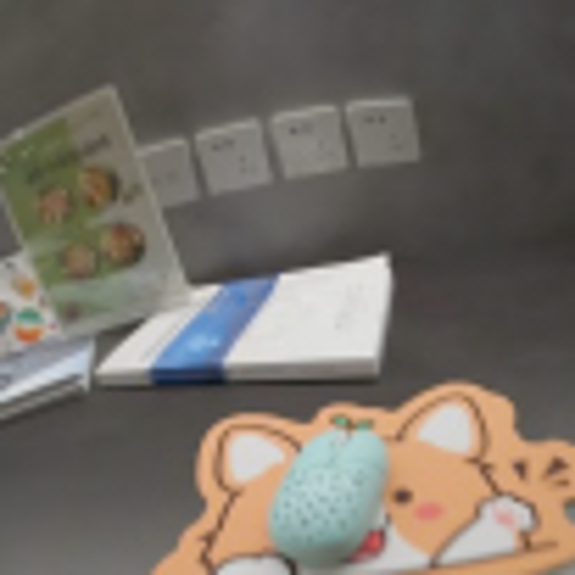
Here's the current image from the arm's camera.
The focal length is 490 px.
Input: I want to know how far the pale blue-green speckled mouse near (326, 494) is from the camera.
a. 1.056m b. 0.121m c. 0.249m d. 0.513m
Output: c
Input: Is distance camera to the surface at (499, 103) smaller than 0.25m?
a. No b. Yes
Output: a
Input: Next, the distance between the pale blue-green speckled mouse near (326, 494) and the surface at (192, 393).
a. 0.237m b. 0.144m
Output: a
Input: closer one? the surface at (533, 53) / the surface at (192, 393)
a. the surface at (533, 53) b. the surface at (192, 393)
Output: b
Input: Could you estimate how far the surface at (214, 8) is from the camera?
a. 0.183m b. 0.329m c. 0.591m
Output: c
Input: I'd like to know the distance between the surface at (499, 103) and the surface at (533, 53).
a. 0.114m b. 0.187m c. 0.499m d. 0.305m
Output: a
